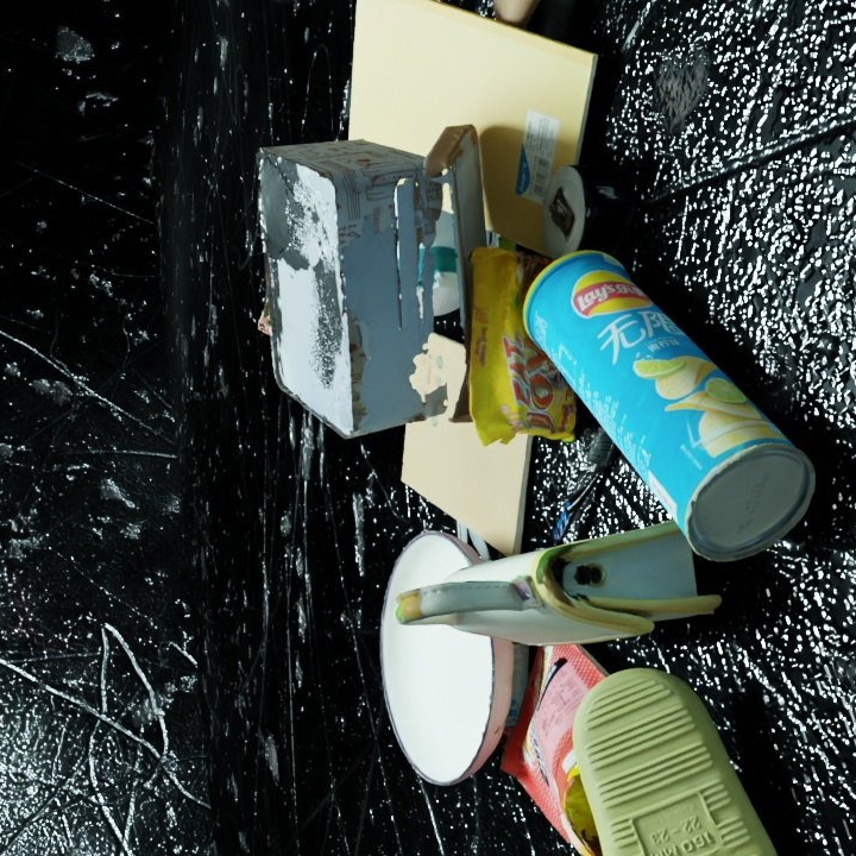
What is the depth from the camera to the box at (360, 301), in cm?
73.7
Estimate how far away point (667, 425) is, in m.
0.56
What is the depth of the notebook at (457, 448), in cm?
91.1
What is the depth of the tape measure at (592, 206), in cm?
70.5
